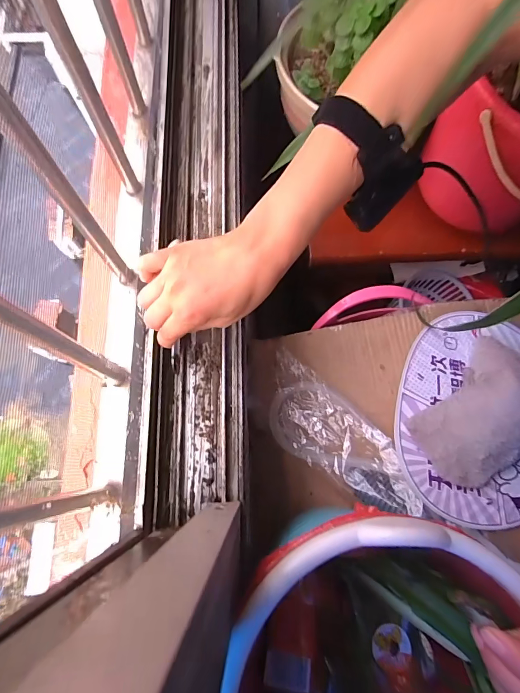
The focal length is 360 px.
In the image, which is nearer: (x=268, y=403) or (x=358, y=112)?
(x=358, y=112)

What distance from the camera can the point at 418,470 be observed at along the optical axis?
42.0 cm

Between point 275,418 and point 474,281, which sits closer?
point 275,418

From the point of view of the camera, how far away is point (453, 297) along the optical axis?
0.745 metres

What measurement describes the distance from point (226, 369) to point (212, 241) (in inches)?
5.39

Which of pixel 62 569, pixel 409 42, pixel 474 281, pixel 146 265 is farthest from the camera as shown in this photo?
pixel 474 281

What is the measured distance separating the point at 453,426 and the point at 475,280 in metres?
0.464

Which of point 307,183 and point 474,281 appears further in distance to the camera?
point 474,281

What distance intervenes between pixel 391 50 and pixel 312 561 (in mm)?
357

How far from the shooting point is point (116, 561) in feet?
0.755

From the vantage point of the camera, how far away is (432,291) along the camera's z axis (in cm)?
76.4

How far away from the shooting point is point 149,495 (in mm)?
332

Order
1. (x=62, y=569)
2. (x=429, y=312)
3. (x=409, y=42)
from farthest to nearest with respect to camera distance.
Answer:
(x=429, y=312), (x=62, y=569), (x=409, y=42)

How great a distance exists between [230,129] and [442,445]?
47.6cm

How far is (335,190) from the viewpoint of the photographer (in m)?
0.294

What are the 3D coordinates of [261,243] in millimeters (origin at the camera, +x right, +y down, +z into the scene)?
(2, -85, 308)

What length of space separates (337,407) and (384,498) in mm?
142

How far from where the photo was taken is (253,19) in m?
0.662

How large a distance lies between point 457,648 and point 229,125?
59.7 centimetres

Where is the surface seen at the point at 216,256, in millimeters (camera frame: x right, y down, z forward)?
(-38, -77, 319)

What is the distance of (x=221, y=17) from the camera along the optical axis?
1.753 ft

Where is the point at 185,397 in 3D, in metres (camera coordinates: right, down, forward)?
(-0.081, 0.057, 0.390)

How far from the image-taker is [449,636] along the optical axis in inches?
10.18
